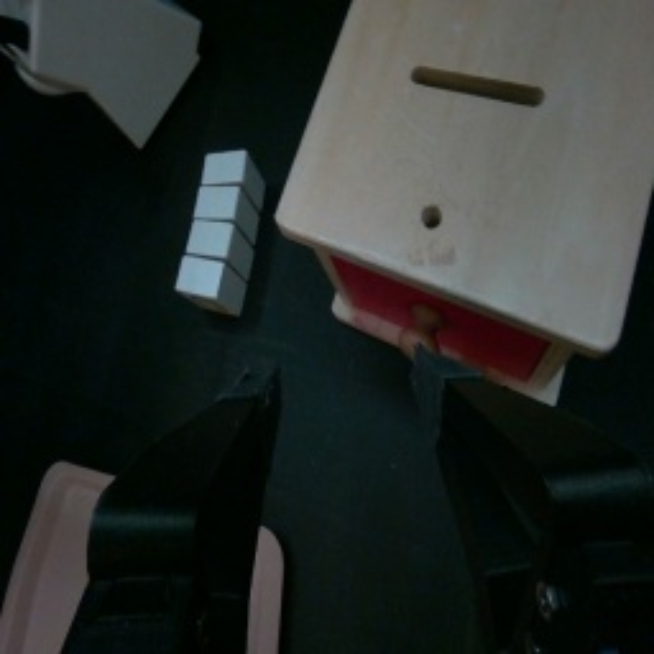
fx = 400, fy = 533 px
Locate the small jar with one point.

No small jar visible.

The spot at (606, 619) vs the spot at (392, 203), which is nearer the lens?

spot at (606, 619)

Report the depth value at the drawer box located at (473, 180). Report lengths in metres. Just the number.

0.155

